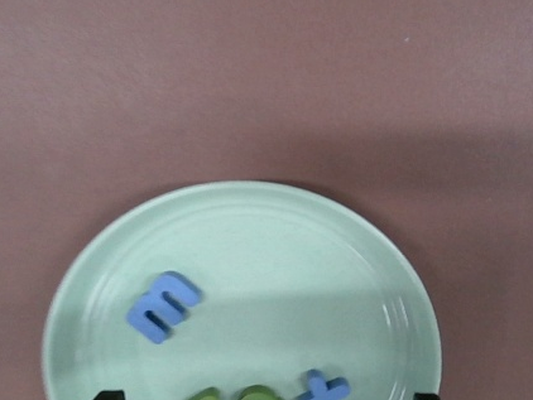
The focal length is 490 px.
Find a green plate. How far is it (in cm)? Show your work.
Pixel: (269, 242)
Opposite edges: (42, 357), (441, 357)
Apparent size = 441 - 42 = 399 px
True size ~ 19.8 cm
Depth = focal length * true size / apparent size = 490 * 19.8 / 399 = 24.3 cm
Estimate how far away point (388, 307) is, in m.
0.262
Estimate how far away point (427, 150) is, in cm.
25.3
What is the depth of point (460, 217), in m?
0.263
